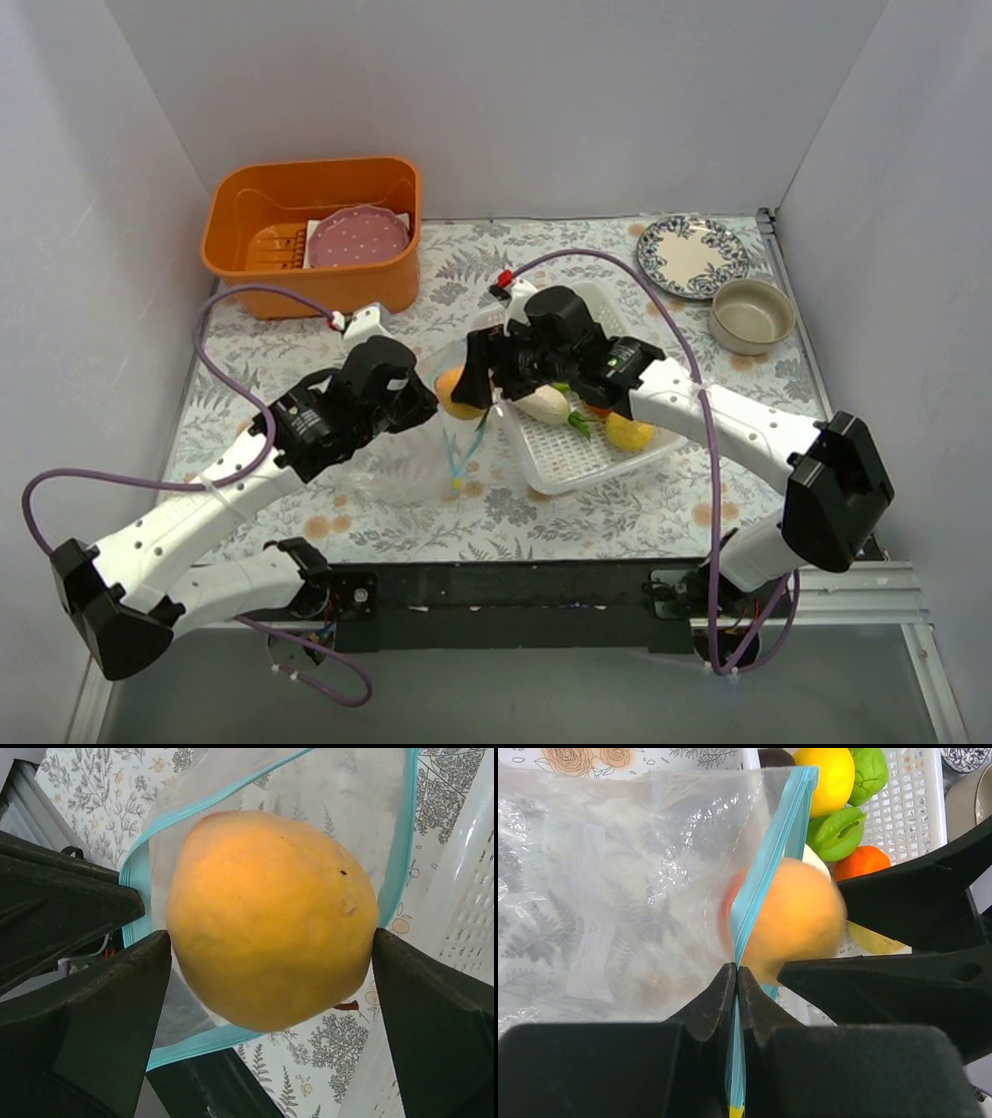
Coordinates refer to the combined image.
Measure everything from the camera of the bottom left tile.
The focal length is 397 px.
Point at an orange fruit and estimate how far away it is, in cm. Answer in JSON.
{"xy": [264, 900], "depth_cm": 11.9}
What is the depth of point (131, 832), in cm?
45.7
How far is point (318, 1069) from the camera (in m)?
0.331
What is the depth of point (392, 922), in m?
0.303
